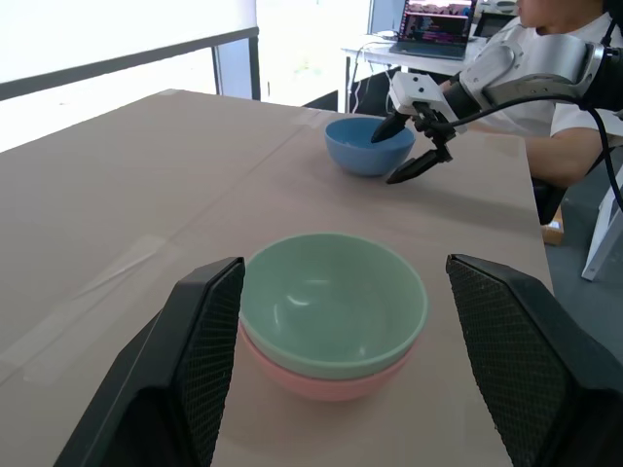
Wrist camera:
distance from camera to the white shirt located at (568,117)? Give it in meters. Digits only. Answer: 0.775
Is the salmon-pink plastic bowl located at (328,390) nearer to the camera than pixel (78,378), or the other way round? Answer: salmon-pink plastic bowl located at (328,390)
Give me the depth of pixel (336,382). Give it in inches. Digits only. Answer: 9.0
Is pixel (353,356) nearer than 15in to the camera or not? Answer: Yes
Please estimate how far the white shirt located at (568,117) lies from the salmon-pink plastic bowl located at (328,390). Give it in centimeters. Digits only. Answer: 81.9
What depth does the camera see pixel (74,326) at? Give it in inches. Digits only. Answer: 12.6
